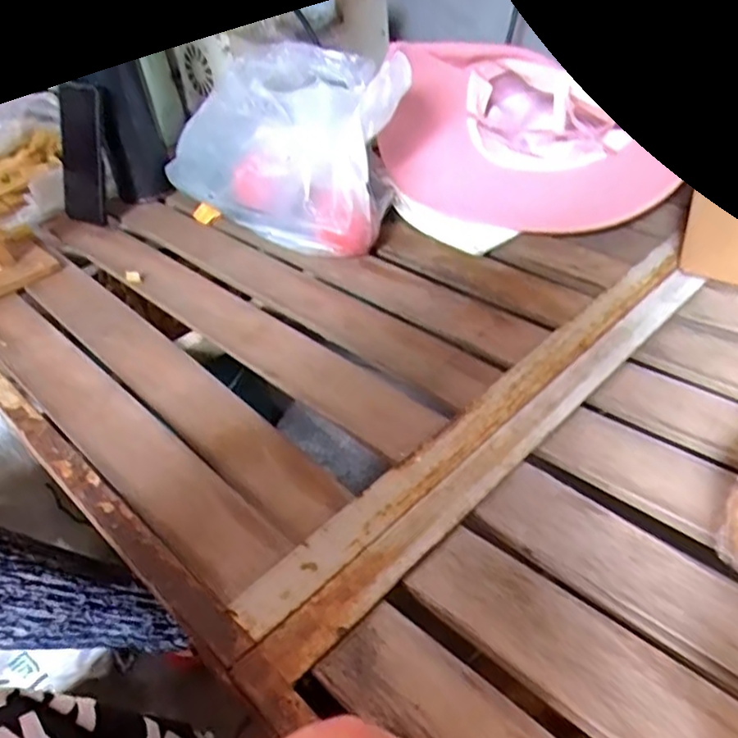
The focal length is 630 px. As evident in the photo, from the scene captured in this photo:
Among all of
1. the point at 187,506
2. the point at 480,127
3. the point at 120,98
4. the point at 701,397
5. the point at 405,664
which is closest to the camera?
the point at 405,664

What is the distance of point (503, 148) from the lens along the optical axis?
838 mm

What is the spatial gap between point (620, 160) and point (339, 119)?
349mm

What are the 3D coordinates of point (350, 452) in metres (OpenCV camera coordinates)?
(-0.029, 0.131, 0.993)

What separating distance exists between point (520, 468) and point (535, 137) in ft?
2.094

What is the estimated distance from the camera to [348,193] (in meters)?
0.672

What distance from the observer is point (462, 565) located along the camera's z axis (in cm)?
39.1

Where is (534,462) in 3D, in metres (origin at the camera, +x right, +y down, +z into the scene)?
(0.119, 0.067, 0.455)

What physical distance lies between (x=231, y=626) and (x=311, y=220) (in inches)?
18.38

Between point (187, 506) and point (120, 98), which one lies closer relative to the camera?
point (187, 506)

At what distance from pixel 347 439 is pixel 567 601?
2.167ft

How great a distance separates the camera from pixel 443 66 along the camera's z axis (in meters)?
0.866

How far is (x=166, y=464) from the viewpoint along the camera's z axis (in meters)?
0.478

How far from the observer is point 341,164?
0.676 meters

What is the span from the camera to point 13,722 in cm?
28.4

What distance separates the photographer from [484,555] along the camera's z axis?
0.397 m

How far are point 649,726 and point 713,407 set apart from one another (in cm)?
26.3

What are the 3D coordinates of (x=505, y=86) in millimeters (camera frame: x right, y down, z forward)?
(198, -410, 916)

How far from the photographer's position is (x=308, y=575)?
398mm

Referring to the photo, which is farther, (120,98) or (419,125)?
(120,98)

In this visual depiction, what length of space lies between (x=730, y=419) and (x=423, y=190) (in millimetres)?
493

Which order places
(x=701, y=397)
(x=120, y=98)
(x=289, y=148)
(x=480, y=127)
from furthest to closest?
(x=120, y=98), (x=480, y=127), (x=289, y=148), (x=701, y=397)

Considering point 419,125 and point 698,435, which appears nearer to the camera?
point 698,435
